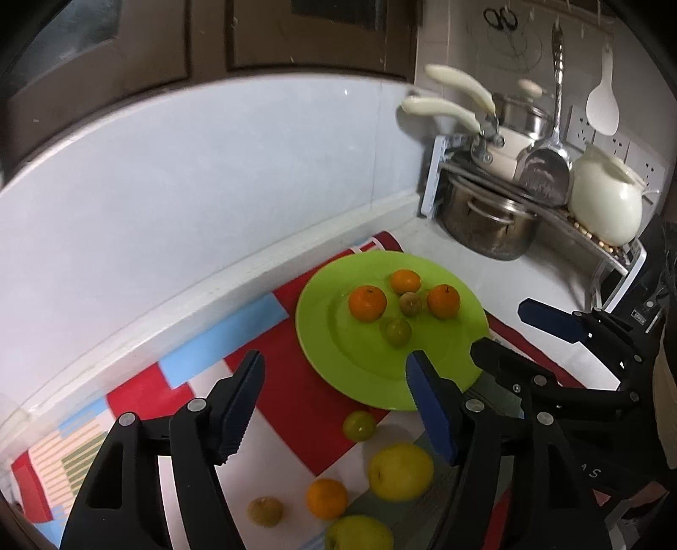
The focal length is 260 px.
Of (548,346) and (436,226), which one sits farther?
(436,226)

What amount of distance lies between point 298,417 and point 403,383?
10.3 centimetres

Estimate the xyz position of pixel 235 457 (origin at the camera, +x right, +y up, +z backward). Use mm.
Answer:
(-88, -149, -180)

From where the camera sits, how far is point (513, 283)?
1.153ft

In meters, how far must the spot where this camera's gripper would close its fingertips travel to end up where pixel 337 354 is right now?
0.122

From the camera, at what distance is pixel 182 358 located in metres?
0.235

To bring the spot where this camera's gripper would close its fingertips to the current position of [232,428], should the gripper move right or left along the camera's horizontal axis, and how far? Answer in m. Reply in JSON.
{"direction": "left", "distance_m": 0.034}

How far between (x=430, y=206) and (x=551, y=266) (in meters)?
0.288

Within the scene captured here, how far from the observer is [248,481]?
16.6 cm

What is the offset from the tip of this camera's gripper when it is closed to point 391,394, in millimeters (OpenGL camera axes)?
(51, -61, -85)

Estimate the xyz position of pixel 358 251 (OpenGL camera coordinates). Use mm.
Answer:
(31, 49, -355)

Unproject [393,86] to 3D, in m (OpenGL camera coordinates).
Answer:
(0.079, 0.271, -0.269)

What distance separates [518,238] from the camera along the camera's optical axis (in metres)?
0.349

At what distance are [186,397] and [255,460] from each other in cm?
9.5

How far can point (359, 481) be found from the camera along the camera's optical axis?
0.171m

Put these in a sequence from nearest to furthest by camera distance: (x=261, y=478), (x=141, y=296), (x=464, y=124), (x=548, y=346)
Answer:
(x=261, y=478) < (x=141, y=296) < (x=548, y=346) < (x=464, y=124)

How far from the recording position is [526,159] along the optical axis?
0.271 m

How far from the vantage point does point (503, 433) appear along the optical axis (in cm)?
6.2

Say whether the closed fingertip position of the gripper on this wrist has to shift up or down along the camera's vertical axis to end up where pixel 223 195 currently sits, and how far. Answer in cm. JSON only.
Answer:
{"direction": "up", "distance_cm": 12.1}

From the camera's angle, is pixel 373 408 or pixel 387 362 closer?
pixel 373 408

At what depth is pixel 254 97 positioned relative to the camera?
0.176m

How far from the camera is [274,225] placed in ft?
0.924

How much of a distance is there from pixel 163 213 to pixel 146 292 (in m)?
0.082

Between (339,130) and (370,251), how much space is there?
167 mm

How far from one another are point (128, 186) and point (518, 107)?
49.4 centimetres

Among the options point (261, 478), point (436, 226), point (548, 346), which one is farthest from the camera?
point (436, 226)

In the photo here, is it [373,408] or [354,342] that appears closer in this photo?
[373,408]
